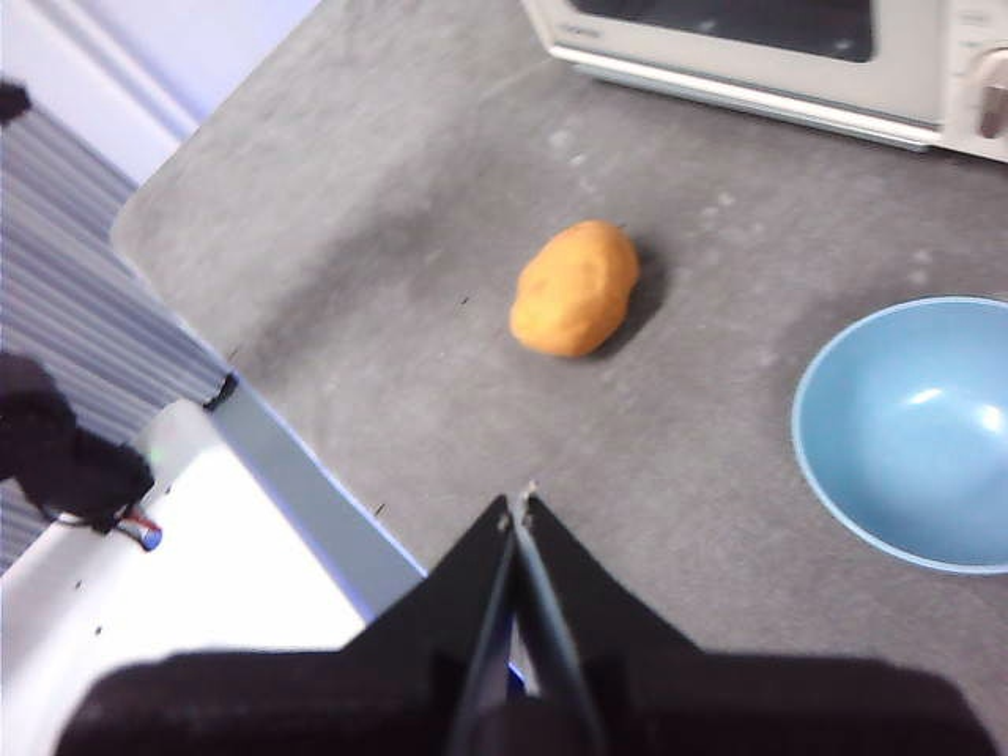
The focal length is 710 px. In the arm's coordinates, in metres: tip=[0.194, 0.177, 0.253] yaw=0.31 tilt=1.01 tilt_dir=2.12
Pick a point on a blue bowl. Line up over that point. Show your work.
Blue bowl: at (901, 400)
Going straight down, the gripper lands at: (702, 719)
Offset right in the picture ≈ 0.119 m
Offset up in the picture ≈ 0.134 m
Picture right, in the arm's axes = (cos(yaw), sin(yaw)) = (cos(0.31), sin(0.31)) = (0.952, 0.305)
Picture up, in the arm's axes = (-sin(yaw), cos(yaw)) = (-0.305, 0.952)
Move = offset right × picture right + offset up × picture up = 0.119 × (0.952, 0.305) + 0.134 × (-0.305, 0.952) = (0.072, 0.164) m
New position = tip + move = (0.194, 0.177) + (0.072, 0.164) = (0.266, 0.341) m
Distance to move = √(0.072² + 0.164²) = 0.179 m
Lined up already (within 0.02 m)? 0.179 ≥ 0.02, so no
